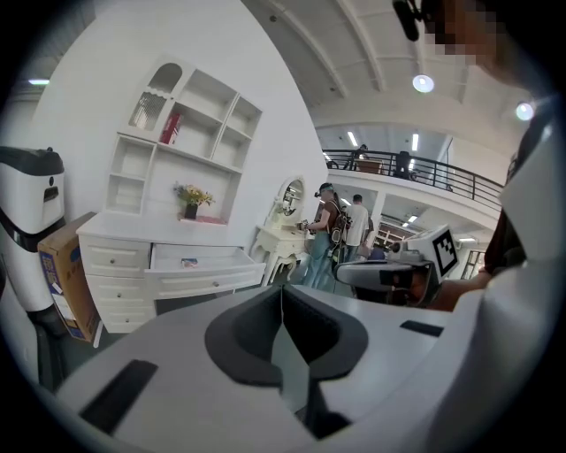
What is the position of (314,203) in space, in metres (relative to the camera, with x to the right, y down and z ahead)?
(0.632, -0.383, 2.525)

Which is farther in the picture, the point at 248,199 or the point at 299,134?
the point at 299,134

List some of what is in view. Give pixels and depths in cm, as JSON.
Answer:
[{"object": "drawer", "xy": [199, 263], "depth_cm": 69.4}]

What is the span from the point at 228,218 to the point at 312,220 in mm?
1855

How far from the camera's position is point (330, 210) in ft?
5.203

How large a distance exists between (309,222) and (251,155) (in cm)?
170.1

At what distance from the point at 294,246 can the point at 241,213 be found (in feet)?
2.490

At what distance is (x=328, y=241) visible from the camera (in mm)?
1609

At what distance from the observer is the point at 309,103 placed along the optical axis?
4.122 m

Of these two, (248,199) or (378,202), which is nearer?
(248,199)

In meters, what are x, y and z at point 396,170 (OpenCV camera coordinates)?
(3.570, -1.660, 3.226)

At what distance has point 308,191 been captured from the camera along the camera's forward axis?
2.268 m

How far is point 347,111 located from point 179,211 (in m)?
6.063

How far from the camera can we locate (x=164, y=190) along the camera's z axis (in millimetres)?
886

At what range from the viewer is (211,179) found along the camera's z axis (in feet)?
3.767

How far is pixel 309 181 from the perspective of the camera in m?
2.219

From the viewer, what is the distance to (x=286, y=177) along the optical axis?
1.812 m

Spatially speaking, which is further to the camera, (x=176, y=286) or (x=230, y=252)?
(x=230, y=252)
